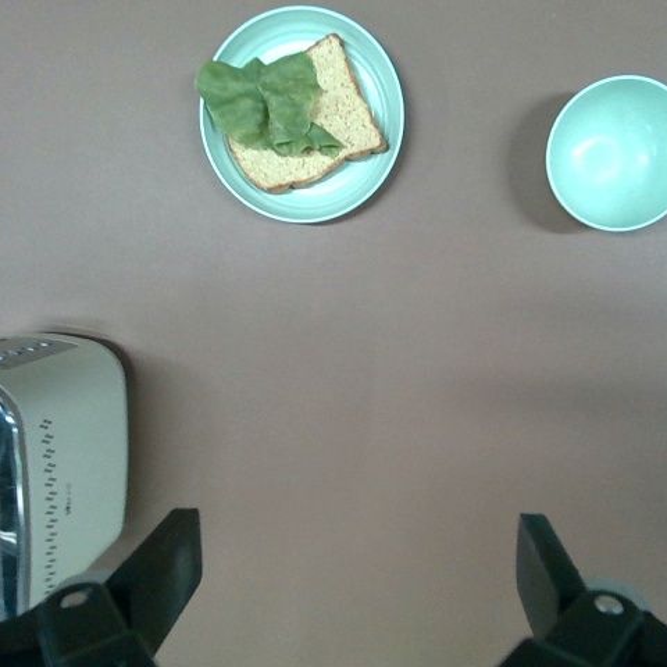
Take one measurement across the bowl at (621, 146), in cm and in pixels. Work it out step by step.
True size ≈ 13.5 cm
Edge pixels: (622, 75), (622, 231)
Size in the image = 231 − 75 = 156 px
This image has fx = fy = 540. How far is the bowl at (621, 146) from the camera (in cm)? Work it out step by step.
Distance = focal length × true size / size in the image = 540 × 13.5 / 156 = 46.7 cm
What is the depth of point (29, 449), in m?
0.437
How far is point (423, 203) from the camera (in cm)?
54.7
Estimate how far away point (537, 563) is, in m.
0.127
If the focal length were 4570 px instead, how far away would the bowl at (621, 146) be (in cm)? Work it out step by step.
Distance = focal length × true size / size in the image = 4570 × 13.5 / 156 = 395.5 cm
